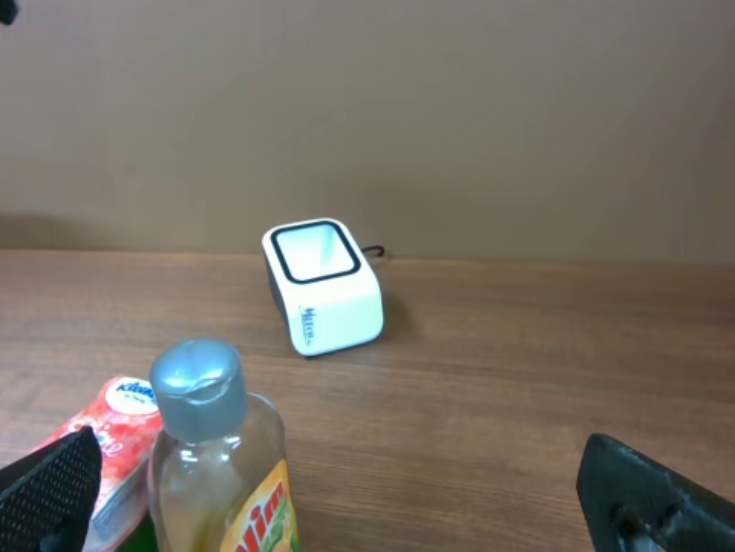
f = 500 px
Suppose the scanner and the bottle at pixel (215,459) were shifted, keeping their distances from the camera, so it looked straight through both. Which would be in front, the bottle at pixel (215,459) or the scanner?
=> The bottle.
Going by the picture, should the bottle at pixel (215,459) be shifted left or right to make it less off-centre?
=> Right.
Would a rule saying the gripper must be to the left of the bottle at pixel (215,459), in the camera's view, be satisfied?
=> No.
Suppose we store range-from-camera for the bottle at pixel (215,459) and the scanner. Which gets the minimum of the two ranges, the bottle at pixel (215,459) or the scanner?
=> The bottle.
